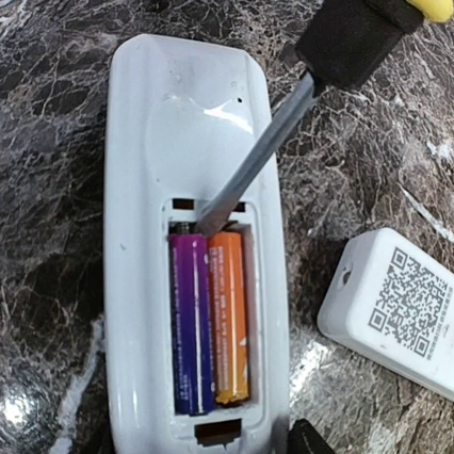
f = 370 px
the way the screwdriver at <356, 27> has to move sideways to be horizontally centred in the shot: left.
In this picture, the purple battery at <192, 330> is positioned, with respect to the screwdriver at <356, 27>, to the left.
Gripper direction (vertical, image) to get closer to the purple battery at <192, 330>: up.
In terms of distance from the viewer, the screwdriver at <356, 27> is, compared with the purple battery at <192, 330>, closer.
